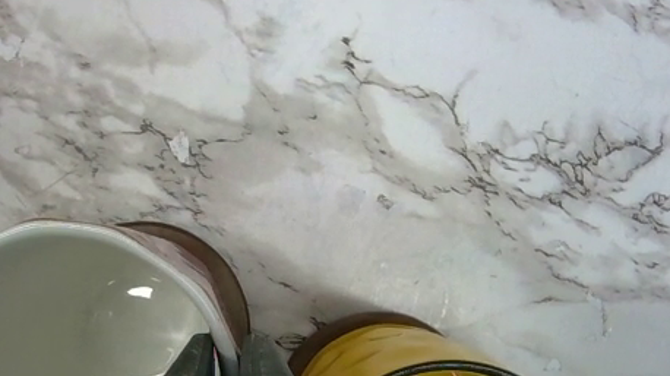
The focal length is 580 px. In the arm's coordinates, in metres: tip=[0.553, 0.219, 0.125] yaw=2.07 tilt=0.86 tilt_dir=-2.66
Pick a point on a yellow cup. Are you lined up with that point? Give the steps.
Yellow cup: at (350, 372)
Going straight down, the gripper lands at: (232, 310)
Error right in the picture ≈ 0.037 m
Error up in the picture ≈ -0.013 m
Picture right, in the arm's axes = (cos(yaw), sin(yaw)) = (cos(2.07), sin(2.07)) = (-0.479, 0.878)
Picture up, in the arm's axes = (-sin(yaw), cos(yaw)) = (-0.878, -0.479)
Move = error right × picture right + error up × picture up = 0.037 × (-0.479, 0.878) + (-0.013) × (-0.878, -0.479) = (-0.006, 0.039) m
Target = tip + move = (0.553, 0.219) + (-0.006, 0.039) = (0.547, 0.258) m
Length of the move = √((-0.006)² + 0.039²) = 0.039 m
Lined up (within 0.02 m)? 0.039 ≥ 0.02, so no
